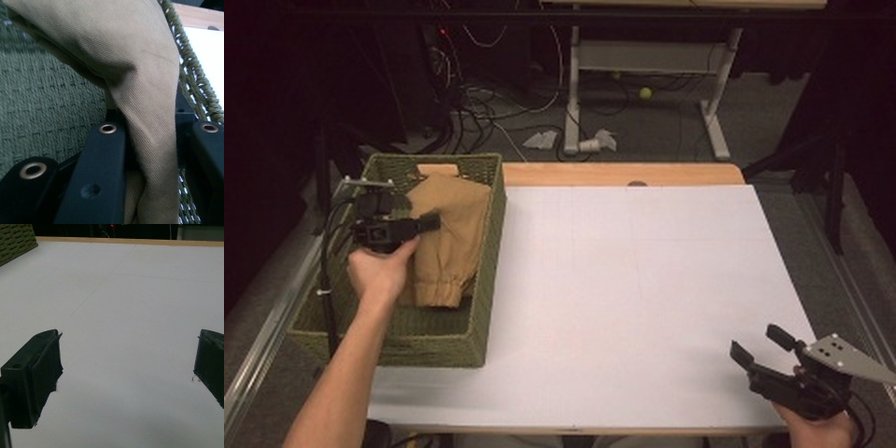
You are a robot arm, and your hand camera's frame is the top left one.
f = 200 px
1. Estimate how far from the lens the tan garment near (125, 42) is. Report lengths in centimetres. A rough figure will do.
~9cm.
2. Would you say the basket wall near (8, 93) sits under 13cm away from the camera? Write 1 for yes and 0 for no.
0
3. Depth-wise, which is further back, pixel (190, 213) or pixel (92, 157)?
Pixel (190, 213).
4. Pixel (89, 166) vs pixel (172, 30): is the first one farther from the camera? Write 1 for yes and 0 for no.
0
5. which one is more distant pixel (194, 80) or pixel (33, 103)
Pixel (33, 103).
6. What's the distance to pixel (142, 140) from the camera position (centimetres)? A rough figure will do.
~8cm.
